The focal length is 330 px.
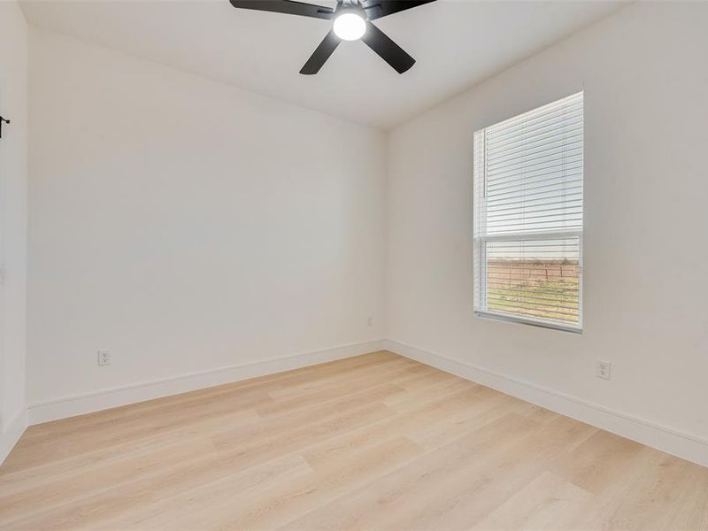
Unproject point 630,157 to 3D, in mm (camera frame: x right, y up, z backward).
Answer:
(1715, 666, -2024)

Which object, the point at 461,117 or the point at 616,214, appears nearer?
the point at 616,214

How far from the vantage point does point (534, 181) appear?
257cm

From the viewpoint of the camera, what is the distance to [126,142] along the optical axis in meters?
2.49

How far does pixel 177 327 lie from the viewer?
8.88 feet

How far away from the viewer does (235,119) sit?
295cm

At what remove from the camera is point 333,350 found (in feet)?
11.8

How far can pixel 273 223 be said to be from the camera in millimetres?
3177

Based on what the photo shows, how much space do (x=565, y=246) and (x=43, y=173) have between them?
368cm

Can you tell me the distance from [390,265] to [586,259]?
2093 millimetres

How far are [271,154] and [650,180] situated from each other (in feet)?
9.47

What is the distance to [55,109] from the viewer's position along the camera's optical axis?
2267 millimetres

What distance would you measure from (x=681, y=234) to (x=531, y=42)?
1.62 m

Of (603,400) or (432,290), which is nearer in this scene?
(603,400)

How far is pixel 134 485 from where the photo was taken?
162 cm

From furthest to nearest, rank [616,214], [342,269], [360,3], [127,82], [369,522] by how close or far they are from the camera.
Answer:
[342,269] > [127,82] > [616,214] > [360,3] > [369,522]

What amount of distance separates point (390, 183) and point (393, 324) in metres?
1.70

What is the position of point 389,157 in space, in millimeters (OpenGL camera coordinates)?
(438, 1305, -3980)

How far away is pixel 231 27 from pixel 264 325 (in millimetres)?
2368

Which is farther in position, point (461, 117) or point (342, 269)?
point (342, 269)

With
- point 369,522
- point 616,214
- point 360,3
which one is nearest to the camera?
point 369,522

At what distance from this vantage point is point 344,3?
1.69 metres

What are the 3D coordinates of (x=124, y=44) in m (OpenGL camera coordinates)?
(-1.67, 1.61, -2.39)
